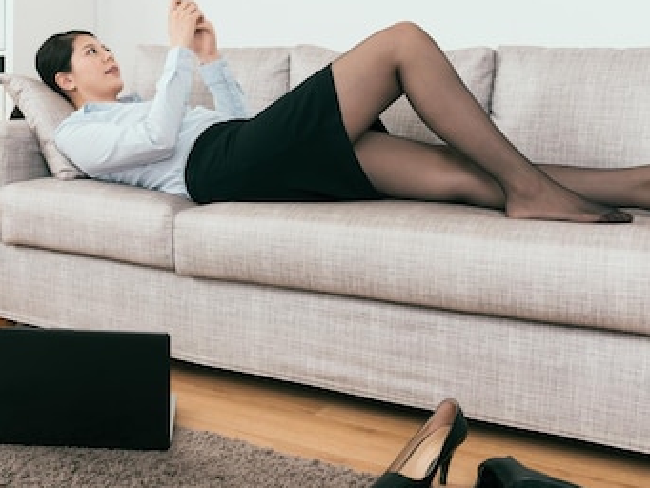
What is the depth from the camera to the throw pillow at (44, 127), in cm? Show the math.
Edges: (23, 74), (81, 178)
True size across the line of sight ≈ 32.8 cm
Apparent size = sqrt((81 - 23)^2 + (178 - 74)^2) = 119 px
Focal length ≈ 930 px
Distance = focal length * true size / apparent size = 930 * 32.8 / 119 = 256.3 cm
